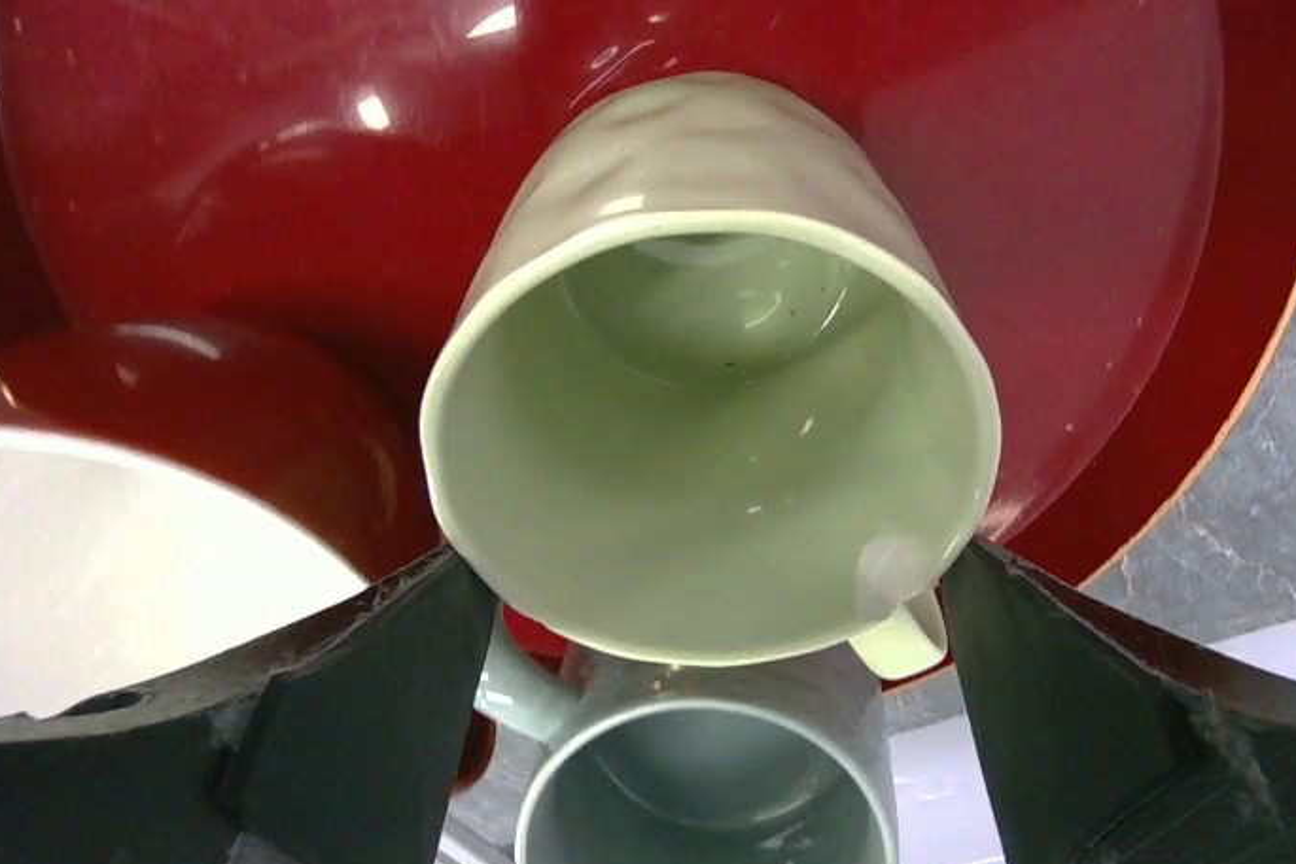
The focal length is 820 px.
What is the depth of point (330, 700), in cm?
8.8
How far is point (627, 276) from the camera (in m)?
0.183
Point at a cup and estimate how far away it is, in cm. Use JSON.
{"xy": [710, 411], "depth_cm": 18.8}
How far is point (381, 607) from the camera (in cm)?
10.4
